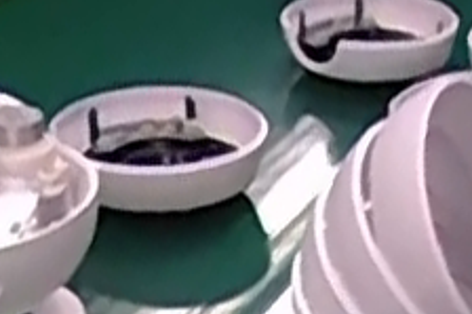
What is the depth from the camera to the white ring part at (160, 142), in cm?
74.1
